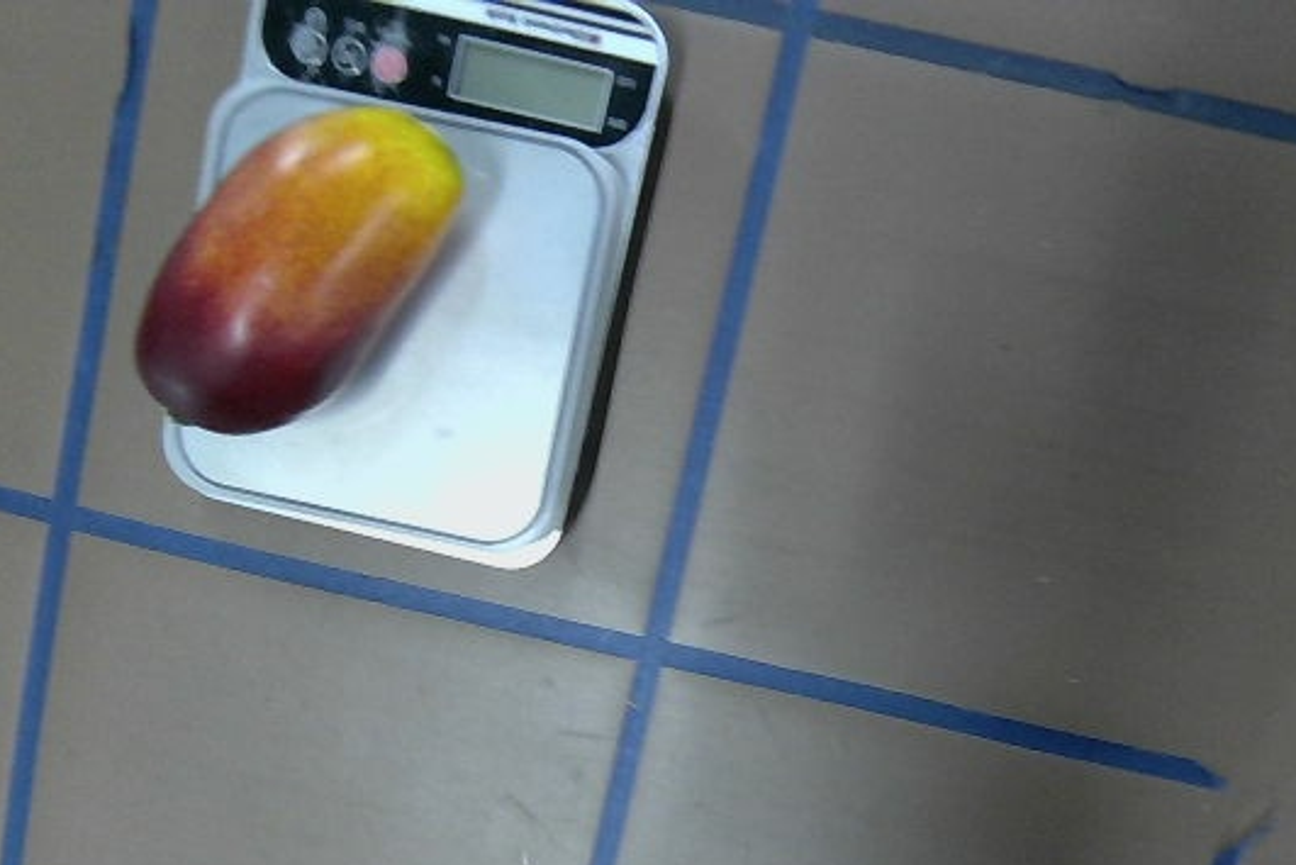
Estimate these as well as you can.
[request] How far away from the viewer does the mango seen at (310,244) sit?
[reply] Maybe 34.3 centimetres.
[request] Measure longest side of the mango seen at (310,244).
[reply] It's about 12.1 centimetres long.
